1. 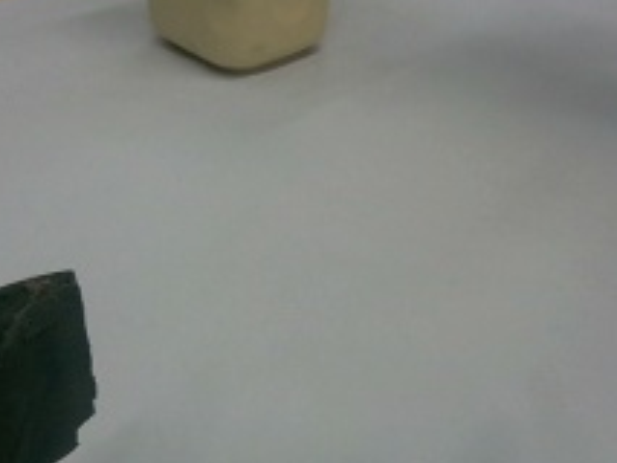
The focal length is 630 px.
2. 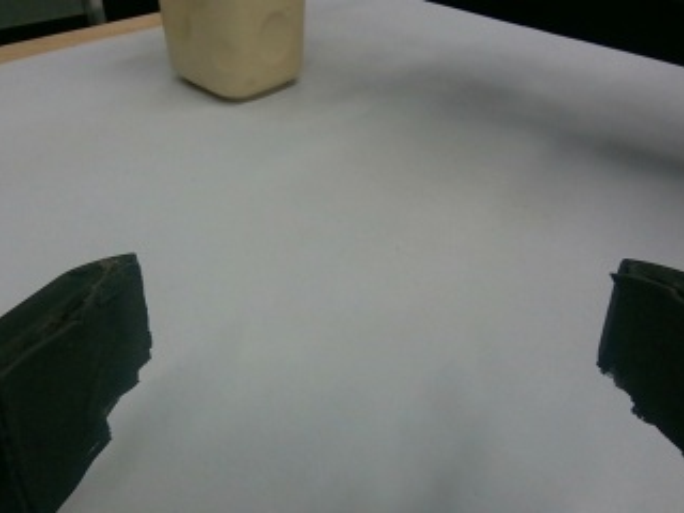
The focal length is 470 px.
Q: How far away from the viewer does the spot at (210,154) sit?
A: Roughly 27.9 centimeters.
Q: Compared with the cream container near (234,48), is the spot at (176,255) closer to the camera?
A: Yep.
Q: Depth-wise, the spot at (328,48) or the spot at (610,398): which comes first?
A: The spot at (610,398), I think.
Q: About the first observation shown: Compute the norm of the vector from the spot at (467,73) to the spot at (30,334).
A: 33.4 centimeters
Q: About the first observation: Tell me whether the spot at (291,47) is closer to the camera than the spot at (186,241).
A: Nope.
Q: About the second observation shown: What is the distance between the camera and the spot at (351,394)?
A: The depth is 16.8 centimeters.
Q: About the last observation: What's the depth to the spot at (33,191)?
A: It's roughly 23.9 centimeters from the lens.
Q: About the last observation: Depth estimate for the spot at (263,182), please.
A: The depth is 26.2 centimeters.
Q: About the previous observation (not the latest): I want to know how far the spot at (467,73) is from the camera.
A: Approximately 36.8 centimeters.
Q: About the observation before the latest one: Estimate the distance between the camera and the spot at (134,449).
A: 16.7 centimeters.
